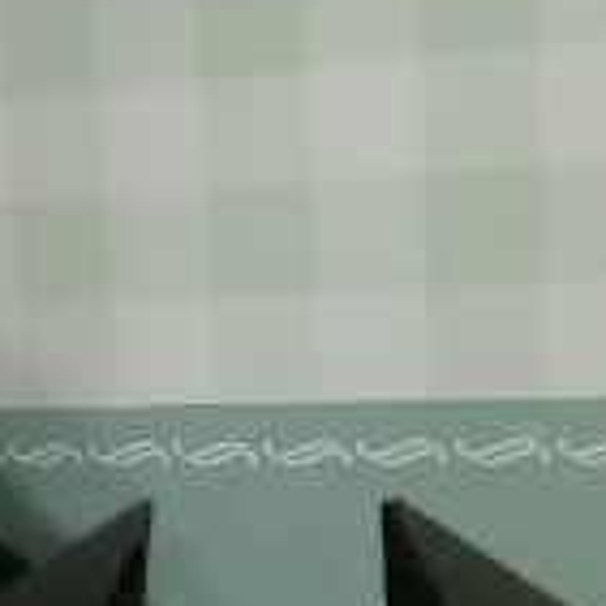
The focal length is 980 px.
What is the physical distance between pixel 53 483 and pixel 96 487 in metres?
0.018

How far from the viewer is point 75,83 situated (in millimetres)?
381

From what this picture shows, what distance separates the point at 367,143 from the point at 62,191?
0.120m

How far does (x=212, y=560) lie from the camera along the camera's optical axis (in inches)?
14.86

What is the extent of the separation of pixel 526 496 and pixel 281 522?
91 millimetres

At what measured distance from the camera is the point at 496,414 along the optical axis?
354 mm

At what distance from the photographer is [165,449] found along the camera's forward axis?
0.378 meters

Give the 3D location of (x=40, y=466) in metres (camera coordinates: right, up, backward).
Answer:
(-0.105, -0.066, -0.389)

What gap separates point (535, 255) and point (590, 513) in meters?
0.093

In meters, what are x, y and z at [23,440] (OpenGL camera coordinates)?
(-0.112, -0.055, -0.389)

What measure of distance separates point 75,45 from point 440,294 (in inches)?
6.68

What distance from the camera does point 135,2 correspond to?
0.376m

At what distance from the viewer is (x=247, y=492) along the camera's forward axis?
14.70 inches

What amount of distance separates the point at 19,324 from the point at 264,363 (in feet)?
0.331

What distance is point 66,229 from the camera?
15.02 inches

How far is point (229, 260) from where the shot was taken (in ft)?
1.213

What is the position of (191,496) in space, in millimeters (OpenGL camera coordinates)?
(-43, -75, -377)

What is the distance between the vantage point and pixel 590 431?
0.349 metres
